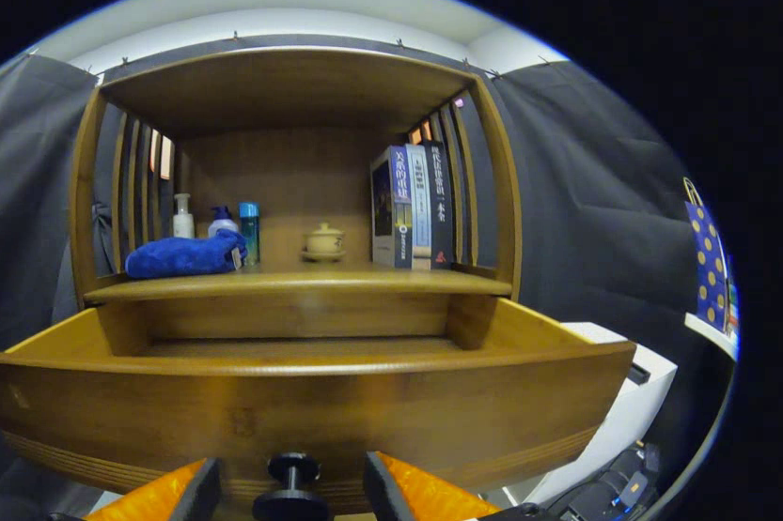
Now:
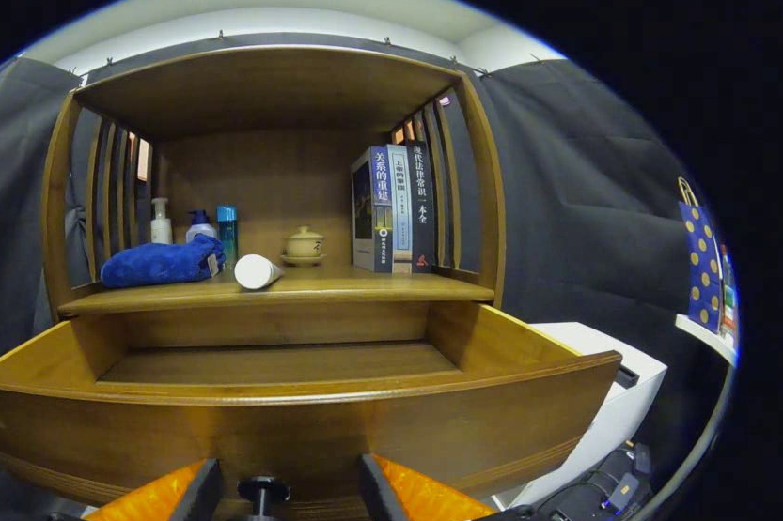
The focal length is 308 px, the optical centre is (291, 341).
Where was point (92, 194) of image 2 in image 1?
[118, 188]
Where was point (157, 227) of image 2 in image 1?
[179, 222]
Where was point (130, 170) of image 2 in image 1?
[153, 166]
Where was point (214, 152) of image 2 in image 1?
[236, 152]
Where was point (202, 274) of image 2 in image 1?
[227, 266]
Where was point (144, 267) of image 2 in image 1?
[169, 258]
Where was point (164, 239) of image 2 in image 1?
[186, 234]
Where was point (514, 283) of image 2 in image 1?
[530, 281]
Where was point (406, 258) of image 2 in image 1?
[425, 254]
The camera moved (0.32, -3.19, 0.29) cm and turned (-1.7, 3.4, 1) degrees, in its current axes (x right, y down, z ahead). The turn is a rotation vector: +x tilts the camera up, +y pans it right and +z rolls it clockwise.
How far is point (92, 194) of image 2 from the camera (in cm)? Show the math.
In image 1: (118, 188)
Lens distortion: too large to triangulate
Estimated depth ≈ 33.7 cm
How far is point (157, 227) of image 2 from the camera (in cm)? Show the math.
In image 1: (179, 222)
Lens distortion: too large to triangulate
Estimated depth ≈ 57.8 cm
